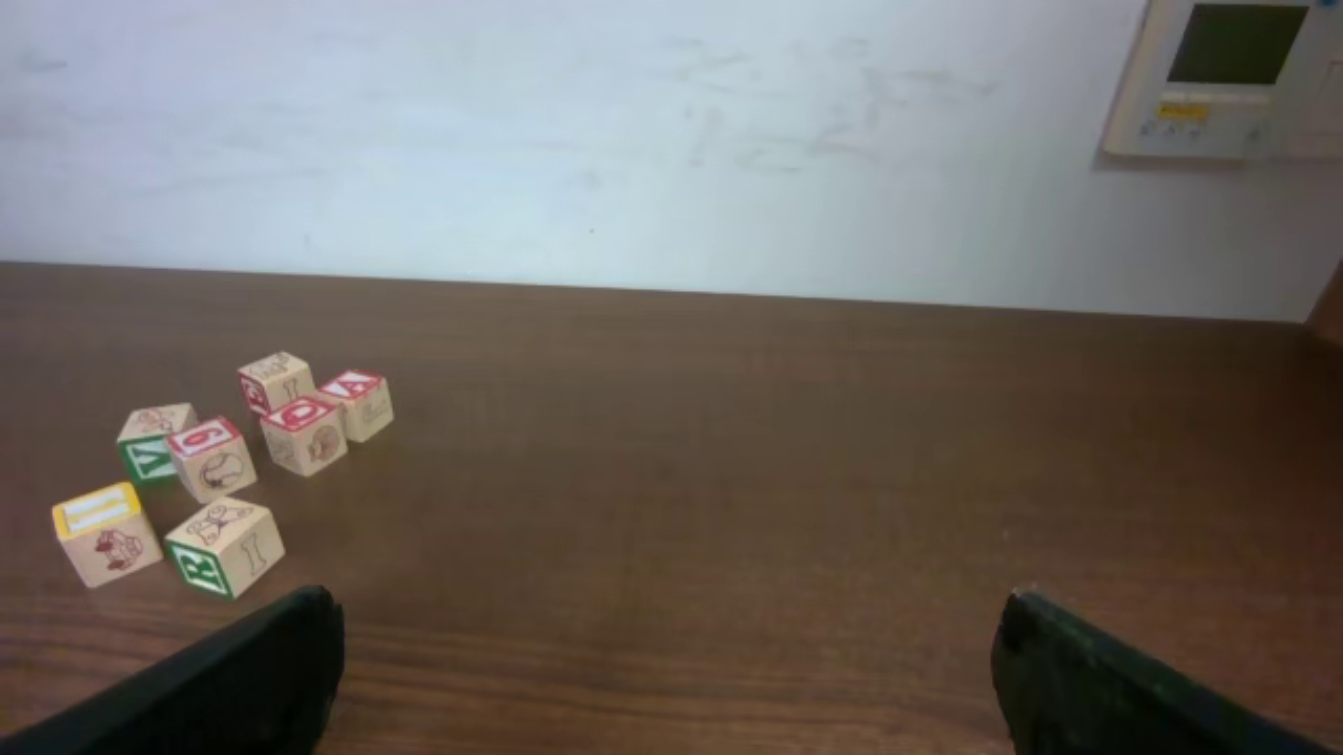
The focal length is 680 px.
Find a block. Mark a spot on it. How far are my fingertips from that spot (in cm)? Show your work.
Where the fingertips would meet: pixel (664, 624), depth ~ 9.5 cm
Block: pixel (105, 533), depth ~ 30.8 cm
Ahead = object depth - fingertip depth = 30.8 - 9.5 = 21.3 cm
Right of the fingertips ~ -25.5 cm
Down from the fingertips ~ 3.8 cm
Total distance = sqrt(ahead**2 + right**2 + down**2) = sqrt(21.3**2 + (-25.5)**2 + 3.8**2) = 33.4 cm
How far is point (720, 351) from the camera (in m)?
0.538
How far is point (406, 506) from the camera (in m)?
0.368
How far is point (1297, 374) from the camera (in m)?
0.540
